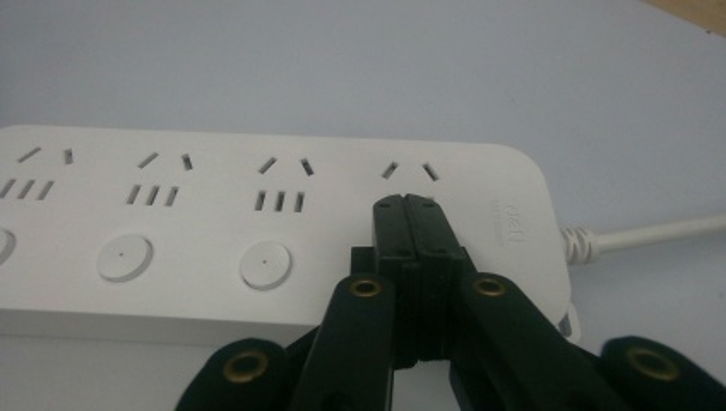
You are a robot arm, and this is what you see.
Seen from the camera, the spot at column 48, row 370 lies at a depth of 0.12 meters.
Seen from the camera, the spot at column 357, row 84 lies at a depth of 0.20 meters.
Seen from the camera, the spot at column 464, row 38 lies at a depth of 0.22 meters.
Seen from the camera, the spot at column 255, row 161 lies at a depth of 0.13 meters.
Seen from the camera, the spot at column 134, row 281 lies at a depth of 0.11 meters.
